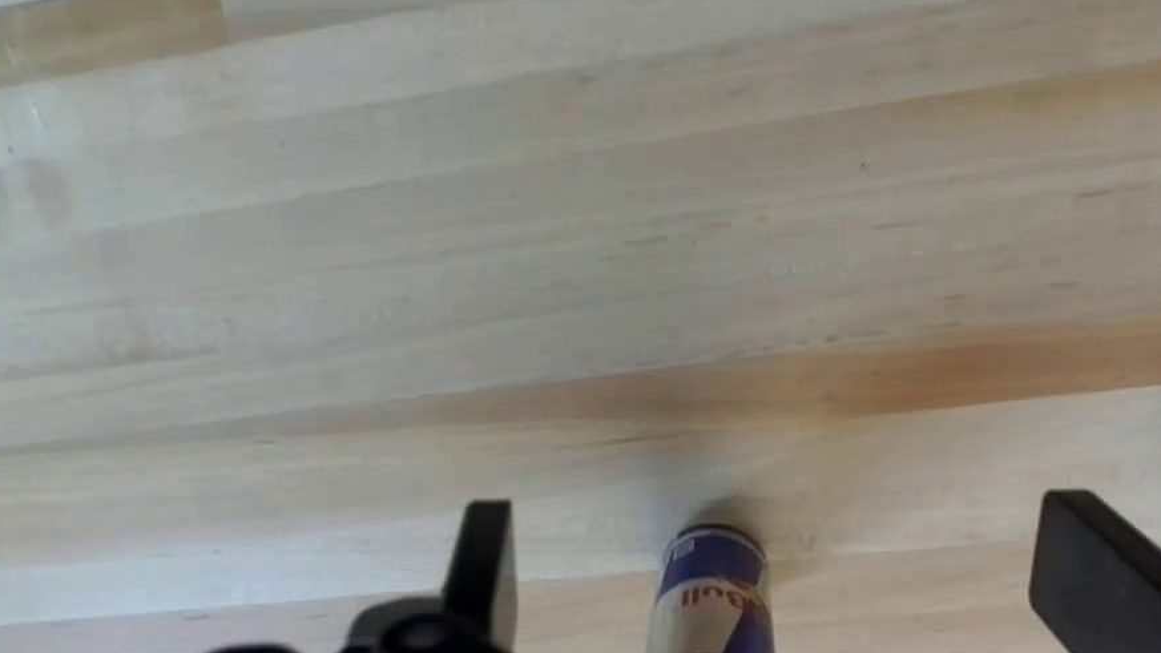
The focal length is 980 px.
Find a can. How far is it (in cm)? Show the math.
Pixel: (712, 617)
Endpoints: (646, 647), (773, 635)
Size in the image = sqrt((773 - 646)**2 + (647 - 635)**2) = 128 px
Physical size ~ 5.3 cm
Distance = focal length * physical size / size in the image = 980 * 5.3 / 128 = 40.6 cm
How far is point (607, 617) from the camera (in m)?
0.49
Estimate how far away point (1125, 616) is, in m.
0.14
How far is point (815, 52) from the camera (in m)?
0.41
